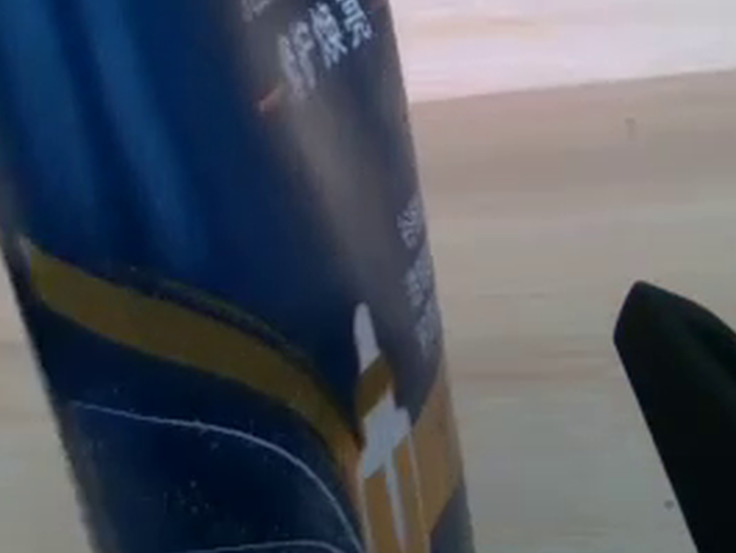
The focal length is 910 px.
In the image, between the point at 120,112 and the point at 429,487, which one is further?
the point at 429,487

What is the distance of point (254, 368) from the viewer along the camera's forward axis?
0.09 metres

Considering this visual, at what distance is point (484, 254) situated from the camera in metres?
0.34

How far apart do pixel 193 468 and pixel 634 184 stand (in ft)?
1.06

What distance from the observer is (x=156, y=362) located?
8.6 cm

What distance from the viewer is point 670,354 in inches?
4.53

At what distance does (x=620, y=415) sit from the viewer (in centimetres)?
25.2

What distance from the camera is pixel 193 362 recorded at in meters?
0.09

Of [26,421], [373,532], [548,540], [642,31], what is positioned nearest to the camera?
[373,532]

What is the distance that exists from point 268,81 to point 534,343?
0.702 feet

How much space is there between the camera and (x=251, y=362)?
88 mm

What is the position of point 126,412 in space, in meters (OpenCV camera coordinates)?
(-0.024, 0.014, 0.088)

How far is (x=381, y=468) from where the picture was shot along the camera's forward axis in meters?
0.10

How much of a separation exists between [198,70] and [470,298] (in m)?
0.24

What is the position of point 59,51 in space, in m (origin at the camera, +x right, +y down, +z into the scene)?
(-0.026, -0.019, 0.075)

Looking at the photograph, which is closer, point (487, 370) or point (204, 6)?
point (204, 6)

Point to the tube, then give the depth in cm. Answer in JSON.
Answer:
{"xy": [209, 273], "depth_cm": 8.5}

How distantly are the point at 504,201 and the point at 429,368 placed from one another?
279 mm
